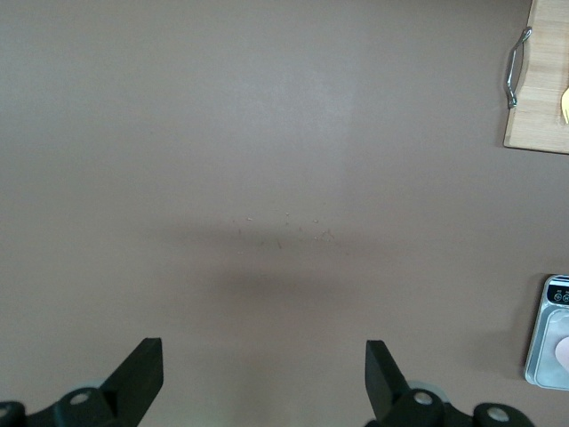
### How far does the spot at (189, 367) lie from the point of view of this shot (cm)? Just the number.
62.6

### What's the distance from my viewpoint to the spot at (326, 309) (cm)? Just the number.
60.5

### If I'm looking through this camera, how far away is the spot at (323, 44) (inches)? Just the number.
21.0

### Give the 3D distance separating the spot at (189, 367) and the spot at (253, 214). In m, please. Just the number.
0.308

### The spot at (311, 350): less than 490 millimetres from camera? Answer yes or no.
no

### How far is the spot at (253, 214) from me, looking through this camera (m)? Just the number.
0.579

